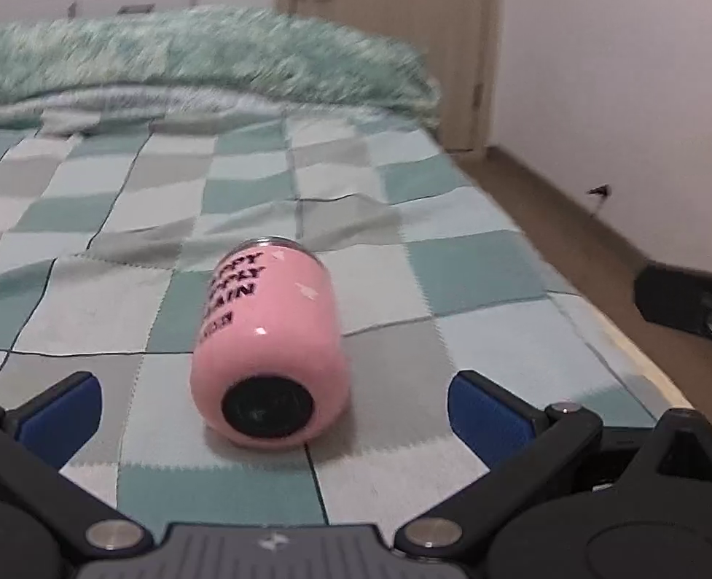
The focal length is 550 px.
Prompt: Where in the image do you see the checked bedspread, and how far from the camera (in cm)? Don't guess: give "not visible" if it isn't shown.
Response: (104, 222), 48.1 cm

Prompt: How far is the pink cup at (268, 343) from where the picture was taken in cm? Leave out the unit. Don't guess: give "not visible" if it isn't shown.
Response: 24.6

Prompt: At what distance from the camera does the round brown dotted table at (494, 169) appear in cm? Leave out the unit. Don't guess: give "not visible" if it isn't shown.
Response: not visible

